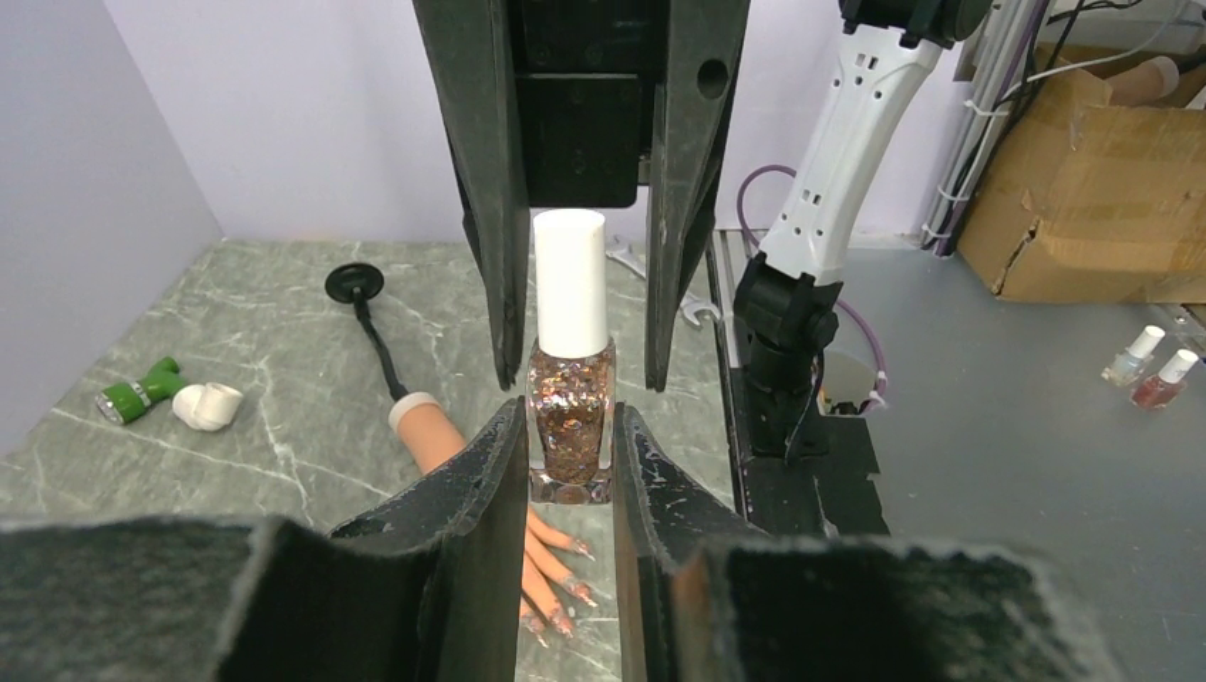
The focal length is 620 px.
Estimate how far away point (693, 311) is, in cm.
72.4
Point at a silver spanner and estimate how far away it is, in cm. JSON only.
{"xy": [622, 247], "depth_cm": 83.5}
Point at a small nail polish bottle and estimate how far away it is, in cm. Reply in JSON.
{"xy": [1162, 387], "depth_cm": 58.1}
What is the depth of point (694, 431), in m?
0.598
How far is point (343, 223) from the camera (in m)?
0.874
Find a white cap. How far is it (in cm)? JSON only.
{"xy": [571, 287], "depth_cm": 13.2}
